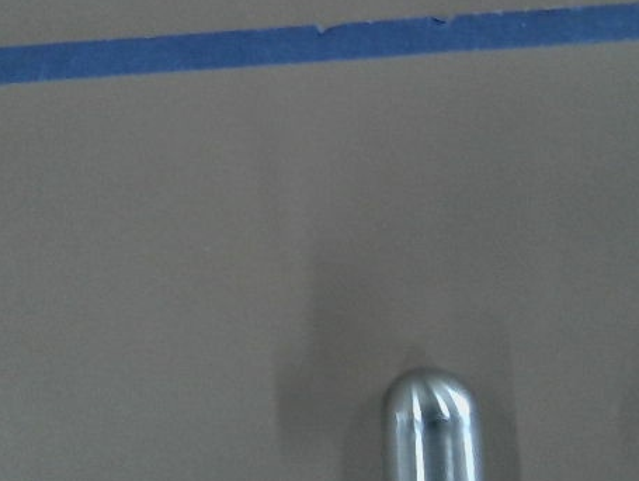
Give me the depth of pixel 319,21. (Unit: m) 0.171 metres.
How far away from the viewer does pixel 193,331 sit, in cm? 17.7 centimetres.
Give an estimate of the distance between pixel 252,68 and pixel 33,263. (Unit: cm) 7.9 centimetres.
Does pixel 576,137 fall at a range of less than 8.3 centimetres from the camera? No.
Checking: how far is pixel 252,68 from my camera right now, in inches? 6.8 inches.
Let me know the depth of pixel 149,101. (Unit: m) 0.172 metres.
